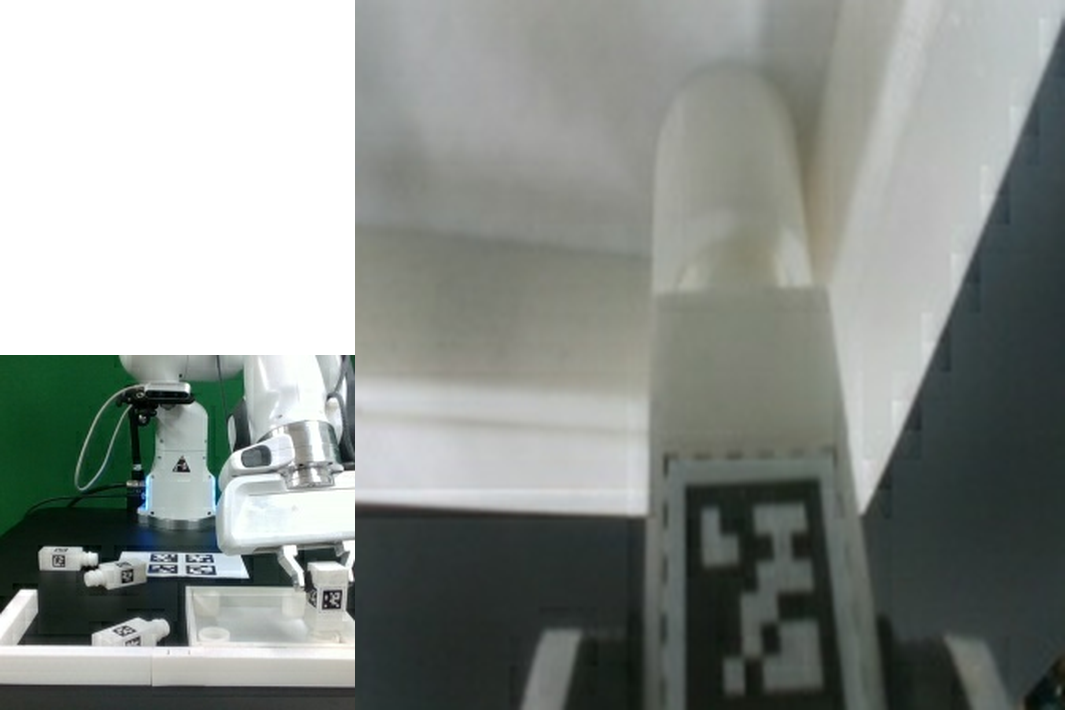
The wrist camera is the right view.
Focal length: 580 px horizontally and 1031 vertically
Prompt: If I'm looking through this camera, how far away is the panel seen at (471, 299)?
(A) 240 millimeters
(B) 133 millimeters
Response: B

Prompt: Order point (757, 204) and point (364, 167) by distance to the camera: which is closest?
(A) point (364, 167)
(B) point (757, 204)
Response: B

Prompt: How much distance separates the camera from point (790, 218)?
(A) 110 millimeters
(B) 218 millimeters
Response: A

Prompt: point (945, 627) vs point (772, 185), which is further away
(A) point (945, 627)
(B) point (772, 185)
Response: A

